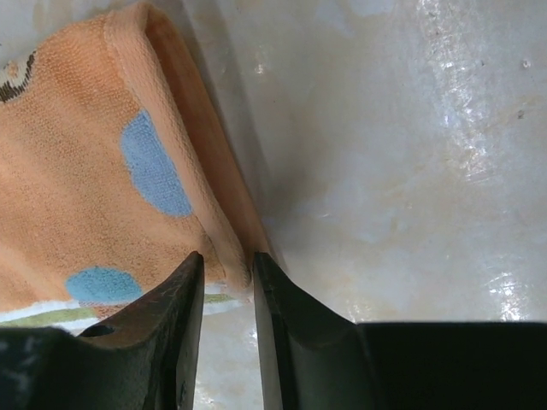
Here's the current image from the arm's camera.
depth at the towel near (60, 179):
154 mm
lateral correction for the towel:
left
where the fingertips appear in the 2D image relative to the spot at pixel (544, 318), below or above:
above
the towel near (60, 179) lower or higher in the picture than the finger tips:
higher
